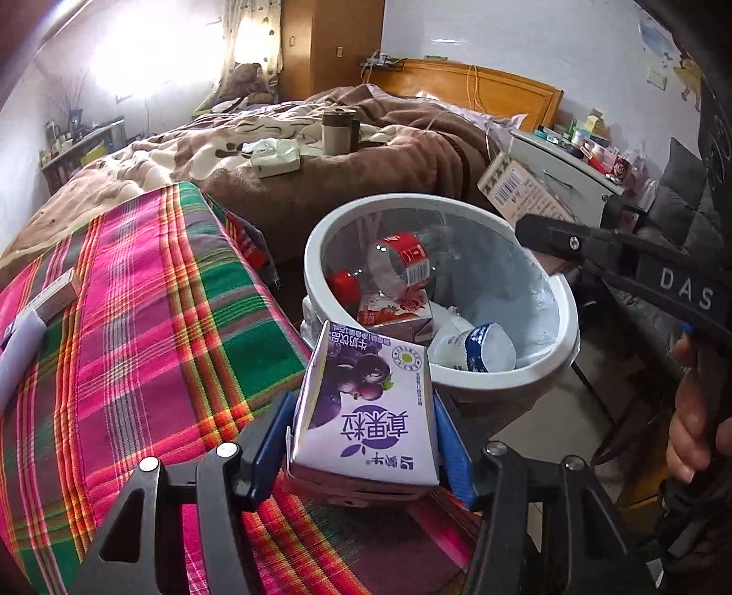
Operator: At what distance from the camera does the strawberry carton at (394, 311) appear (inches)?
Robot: 10.3
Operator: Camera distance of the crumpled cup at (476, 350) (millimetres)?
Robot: 201
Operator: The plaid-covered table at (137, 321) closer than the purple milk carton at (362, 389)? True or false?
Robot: False
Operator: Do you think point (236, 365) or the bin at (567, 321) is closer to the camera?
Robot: point (236, 365)
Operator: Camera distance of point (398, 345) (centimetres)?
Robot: 12.2
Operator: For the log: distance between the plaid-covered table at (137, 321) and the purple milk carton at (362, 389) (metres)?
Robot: 0.171
